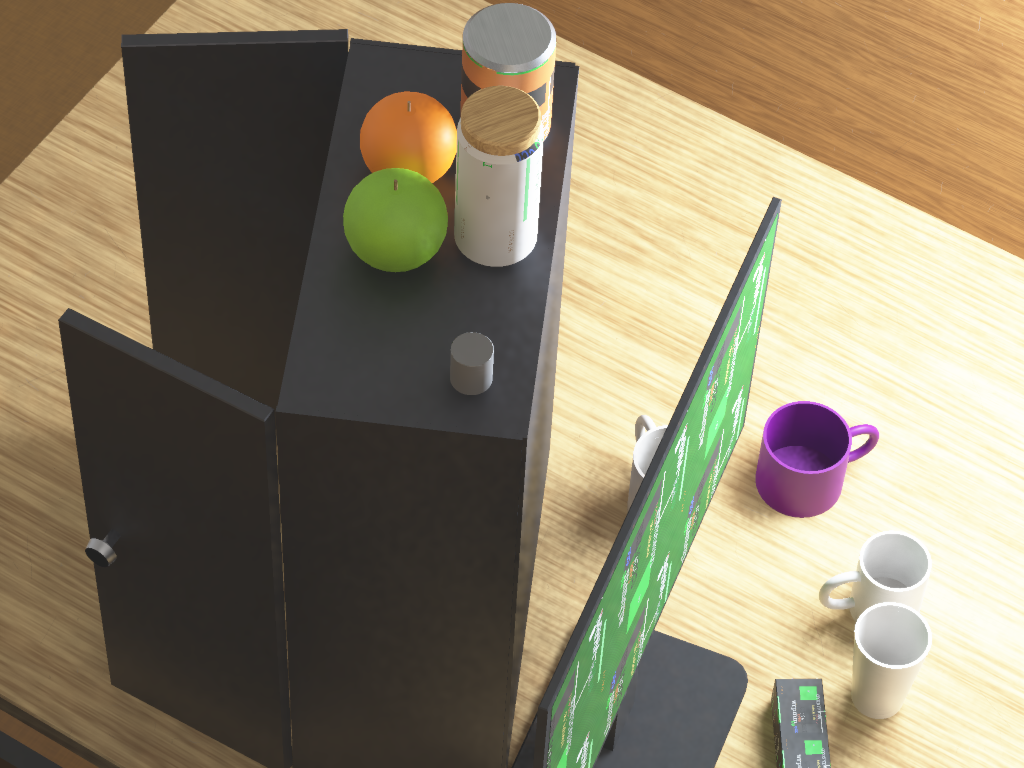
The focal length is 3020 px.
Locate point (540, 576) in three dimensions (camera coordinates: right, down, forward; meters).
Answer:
(0.027, 0.183, 2.876)

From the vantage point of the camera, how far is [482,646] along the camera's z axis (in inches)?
99.68

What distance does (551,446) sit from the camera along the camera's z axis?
296.5cm

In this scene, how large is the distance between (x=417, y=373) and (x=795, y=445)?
0.745m

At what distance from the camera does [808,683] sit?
109.07 inches

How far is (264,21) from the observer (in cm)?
328.3

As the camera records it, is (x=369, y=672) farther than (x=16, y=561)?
No

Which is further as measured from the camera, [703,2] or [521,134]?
[703,2]

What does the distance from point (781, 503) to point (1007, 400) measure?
0.901 ft

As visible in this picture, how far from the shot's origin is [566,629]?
2842mm

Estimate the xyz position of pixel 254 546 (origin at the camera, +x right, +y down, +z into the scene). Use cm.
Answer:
(-20.8, 13.2, 244.1)

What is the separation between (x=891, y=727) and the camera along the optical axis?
2.791 m

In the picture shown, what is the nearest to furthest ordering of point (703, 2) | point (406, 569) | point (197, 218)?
point (406, 569)
point (197, 218)
point (703, 2)

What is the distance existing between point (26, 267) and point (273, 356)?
0.351 metres

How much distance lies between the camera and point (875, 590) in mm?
2794

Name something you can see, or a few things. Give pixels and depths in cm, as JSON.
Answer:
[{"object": "mug", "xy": [883, 574], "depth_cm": 287.9}, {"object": "jar", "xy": [498, 176], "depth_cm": 228.4}]

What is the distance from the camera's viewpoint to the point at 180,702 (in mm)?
2736

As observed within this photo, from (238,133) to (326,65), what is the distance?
114mm
